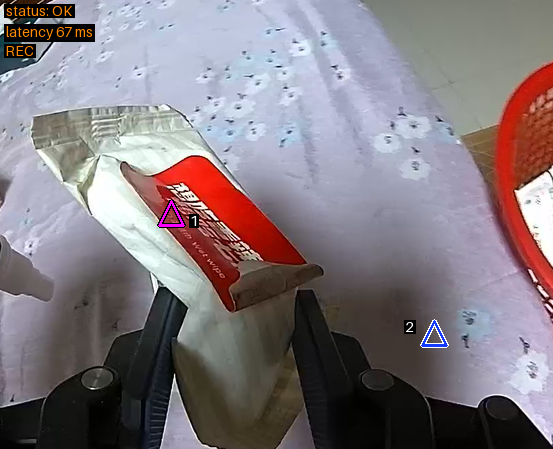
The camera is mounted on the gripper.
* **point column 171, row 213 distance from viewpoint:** 0.095 m
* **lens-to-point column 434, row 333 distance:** 0.208 m
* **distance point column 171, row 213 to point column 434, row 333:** 0.170 m
